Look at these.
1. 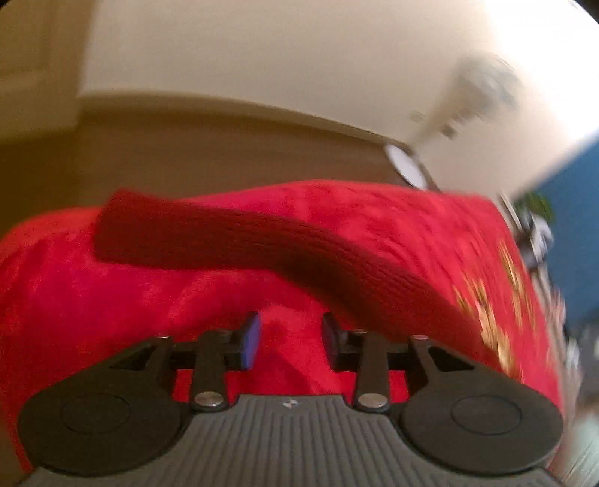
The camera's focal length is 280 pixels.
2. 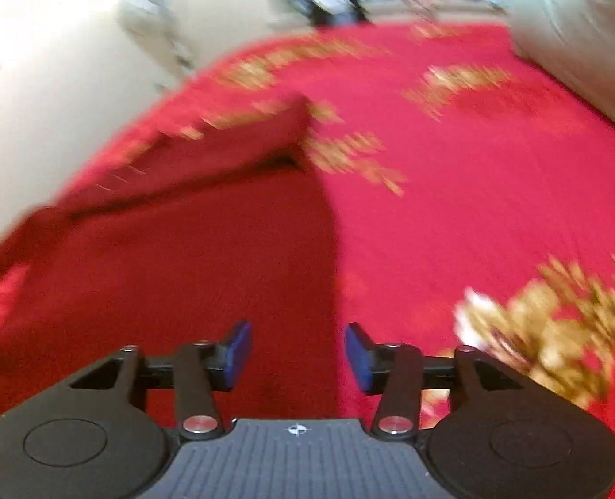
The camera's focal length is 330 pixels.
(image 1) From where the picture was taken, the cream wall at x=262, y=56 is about 853 millimeters away.
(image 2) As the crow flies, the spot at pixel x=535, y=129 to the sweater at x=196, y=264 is 503 millimeters.
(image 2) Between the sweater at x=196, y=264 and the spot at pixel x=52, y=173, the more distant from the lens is the spot at pixel x=52, y=173.
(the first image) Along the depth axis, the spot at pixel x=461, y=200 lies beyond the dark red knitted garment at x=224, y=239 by 497 millimeters.
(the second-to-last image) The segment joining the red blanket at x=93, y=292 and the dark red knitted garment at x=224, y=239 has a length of 96 millimeters.
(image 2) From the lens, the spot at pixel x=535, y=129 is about 390 millimeters away.
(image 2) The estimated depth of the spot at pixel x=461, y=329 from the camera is 217 millimeters.
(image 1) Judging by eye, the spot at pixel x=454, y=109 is 1469 millimeters from the camera.
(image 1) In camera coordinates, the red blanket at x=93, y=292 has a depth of 140 millimeters.
